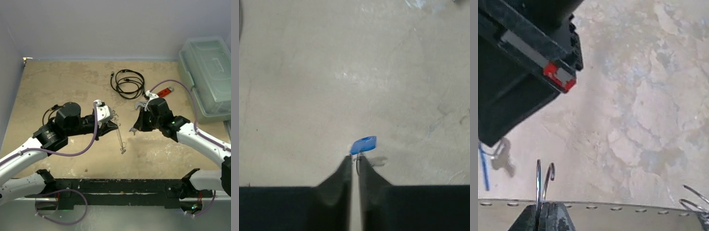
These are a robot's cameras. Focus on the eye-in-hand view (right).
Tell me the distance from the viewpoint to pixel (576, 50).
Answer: It's roughly 24.4 cm from the lens.
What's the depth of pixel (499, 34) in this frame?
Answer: It's about 22.2 cm away.
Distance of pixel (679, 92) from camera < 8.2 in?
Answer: no
